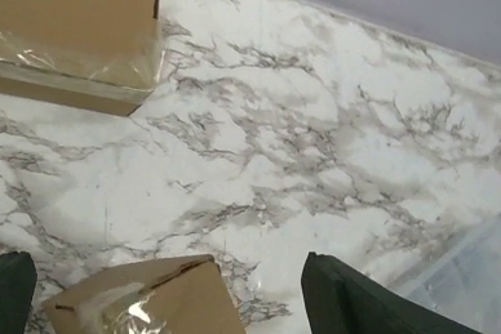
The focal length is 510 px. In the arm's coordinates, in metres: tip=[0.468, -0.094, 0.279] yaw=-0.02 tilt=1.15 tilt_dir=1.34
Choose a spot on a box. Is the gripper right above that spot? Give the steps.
Box: at (150, 332)
Going straight down, the gripper lands at: (31, 299)
Offset right in the picture ≈ 0.021 m
Offset up in the picture ≈ -0.021 m
Picture right, in the arm's axes = (cos(yaw), sin(yaw)) = (cos(-0.02), sin(-0.02)) = (1.000, -0.020)
Picture up, in the arm's axes = (-sin(yaw), cos(yaw)) = (0.020, 1.000)
Move = offset right * picture right + offset up * picture up = 0.021 * (1.000, -0.020) + (-0.021) * (0.020, 1.000) = (0.021, -0.021) m
Goal = tip + move = (0.468, -0.094) + (0.021, -0.021) = (0.489, -0.115) m
Distance to move = sqrt(0.021^2 + (-0.021)^2) = 0.030 m
Lined up (within 0.02 m)? 0.030 >= 0.02, so no
